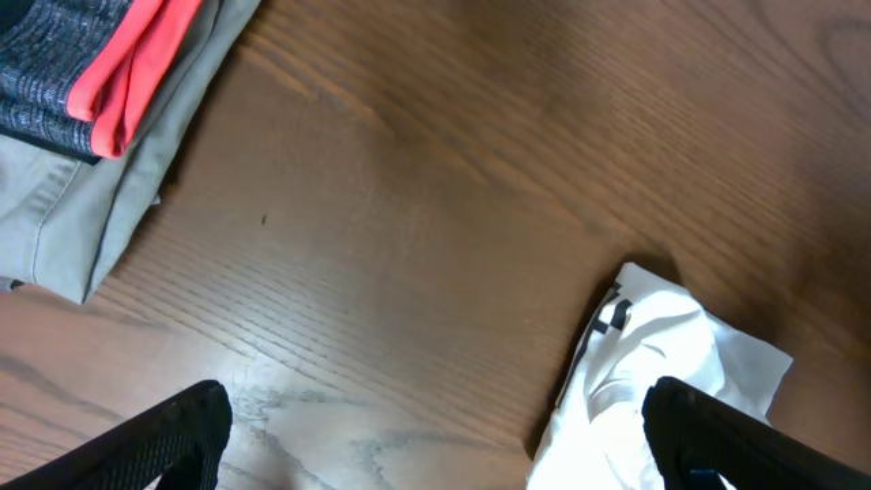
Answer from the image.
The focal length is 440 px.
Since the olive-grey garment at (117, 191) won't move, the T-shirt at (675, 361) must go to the left in the image to meet it.
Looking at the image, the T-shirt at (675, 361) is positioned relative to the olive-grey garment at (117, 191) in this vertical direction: down.
